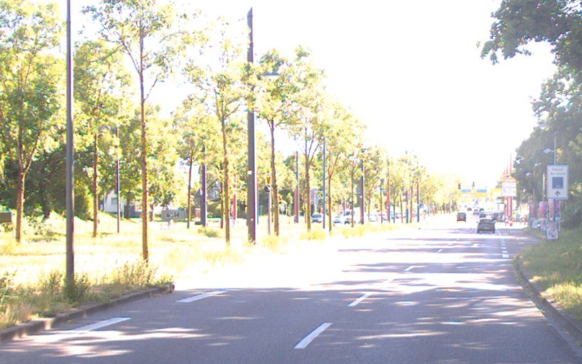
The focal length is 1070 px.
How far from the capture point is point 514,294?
2099 cm

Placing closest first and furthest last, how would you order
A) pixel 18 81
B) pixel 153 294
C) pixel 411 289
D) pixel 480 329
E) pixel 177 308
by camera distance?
pixel 480 329
pixel 177 308
pixel 153 294
pixel 411 289
pixel 18 81

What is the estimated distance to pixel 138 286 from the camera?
2028 centimetres

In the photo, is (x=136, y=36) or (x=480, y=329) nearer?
(x=480, y=329)

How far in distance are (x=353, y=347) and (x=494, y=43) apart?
46.5 feet

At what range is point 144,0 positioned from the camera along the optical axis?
23.8 meters

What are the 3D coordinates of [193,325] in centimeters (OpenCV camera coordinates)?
(-136, 192, 1523)

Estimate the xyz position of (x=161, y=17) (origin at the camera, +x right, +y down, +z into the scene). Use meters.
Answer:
(-2.70, -3.30, 23.20)

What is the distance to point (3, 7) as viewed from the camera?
147ft

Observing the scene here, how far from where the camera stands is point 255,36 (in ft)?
126

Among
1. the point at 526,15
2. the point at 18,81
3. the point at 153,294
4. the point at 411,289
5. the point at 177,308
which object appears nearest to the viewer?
the point at 177,308

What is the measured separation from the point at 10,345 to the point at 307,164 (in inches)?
1622

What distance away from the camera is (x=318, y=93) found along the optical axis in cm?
4309

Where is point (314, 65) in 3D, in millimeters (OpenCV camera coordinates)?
(938, -4421, 43269)

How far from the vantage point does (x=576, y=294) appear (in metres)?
17.7

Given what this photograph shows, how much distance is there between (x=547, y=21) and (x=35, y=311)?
12808 millimetres

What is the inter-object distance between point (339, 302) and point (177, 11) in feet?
25.3

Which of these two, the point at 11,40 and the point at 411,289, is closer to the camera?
the point at 411,289

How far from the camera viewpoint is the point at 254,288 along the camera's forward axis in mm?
22866

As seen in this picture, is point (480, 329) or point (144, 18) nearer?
point (480, 329)

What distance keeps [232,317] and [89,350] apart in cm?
403

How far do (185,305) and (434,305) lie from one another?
430 cm

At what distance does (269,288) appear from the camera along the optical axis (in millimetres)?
22808
